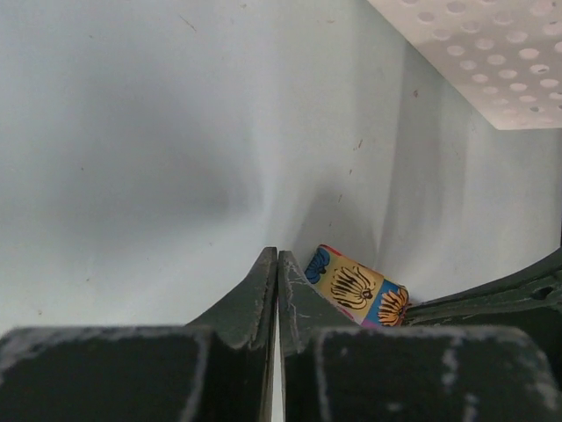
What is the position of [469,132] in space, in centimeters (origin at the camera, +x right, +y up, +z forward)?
(13.3, 5.5, 26.5)

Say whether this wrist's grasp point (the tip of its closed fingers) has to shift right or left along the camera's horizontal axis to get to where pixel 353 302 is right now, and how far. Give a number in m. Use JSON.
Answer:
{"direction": "right", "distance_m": 0.034}

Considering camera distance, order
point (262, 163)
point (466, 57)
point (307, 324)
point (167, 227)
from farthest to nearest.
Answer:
point (466, 57)
point (262, 163)
point (167, 227)
point (307, 324)

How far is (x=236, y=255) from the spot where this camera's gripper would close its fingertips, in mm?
21

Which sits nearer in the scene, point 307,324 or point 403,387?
point 403,387

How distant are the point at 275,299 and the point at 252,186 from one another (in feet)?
0.234

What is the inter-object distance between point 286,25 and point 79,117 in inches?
3.80

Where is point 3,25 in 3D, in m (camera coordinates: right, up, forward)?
(-0.081, 0.054, 0.109)

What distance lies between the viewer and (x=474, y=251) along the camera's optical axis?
0.934 feet

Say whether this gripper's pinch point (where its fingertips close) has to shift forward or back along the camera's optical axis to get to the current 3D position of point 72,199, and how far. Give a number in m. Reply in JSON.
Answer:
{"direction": "back", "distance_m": 0.026}

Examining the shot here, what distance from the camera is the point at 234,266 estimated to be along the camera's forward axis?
16.2cm

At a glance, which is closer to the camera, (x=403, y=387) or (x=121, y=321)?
(x=403, y=387)

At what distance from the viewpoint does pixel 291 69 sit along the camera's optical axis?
0.170 meters

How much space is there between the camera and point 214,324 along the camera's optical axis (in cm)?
7.7

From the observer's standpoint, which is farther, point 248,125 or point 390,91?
point 390,91

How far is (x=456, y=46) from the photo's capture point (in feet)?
0.661

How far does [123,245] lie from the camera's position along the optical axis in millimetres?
134

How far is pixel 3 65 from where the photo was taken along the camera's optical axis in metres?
0.110

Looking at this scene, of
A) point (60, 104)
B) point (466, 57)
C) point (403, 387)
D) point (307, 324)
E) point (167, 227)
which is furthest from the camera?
point (466, 57)

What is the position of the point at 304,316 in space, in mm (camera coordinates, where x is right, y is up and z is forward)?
(5, -23, 81)

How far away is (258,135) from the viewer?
163 millimetres

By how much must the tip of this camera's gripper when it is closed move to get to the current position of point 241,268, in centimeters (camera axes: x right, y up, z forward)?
(-1.5, -0.7, 1.5)

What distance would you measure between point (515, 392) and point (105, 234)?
12.8 cm

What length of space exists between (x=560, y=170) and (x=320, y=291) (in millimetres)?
339

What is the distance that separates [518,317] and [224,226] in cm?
13.8

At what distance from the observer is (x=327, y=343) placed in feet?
0.109

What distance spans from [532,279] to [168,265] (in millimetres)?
164
